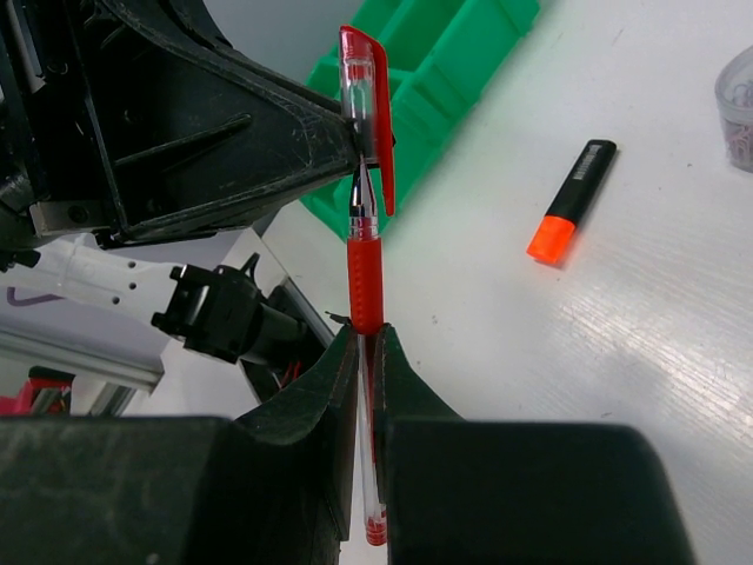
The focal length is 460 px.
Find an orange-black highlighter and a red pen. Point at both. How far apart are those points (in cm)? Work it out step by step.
Orange-black highlighter: pixel (547, 247), depth ~ 34.5 cm
Red pen: pixel (365, 82), depth ~ 12.2 cm
Offset in the image plane ~ 12.9 cm
Depth offset = 34.5 - 12.2 = 22.3 cm
Distance = sqrt(offset in the image plane**2 + depth offset**2) = sqrt(12.9**2 + 22.3**2) = 25.8 cm
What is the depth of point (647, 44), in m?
0.376
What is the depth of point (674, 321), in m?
0.279
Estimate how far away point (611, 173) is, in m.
0.351
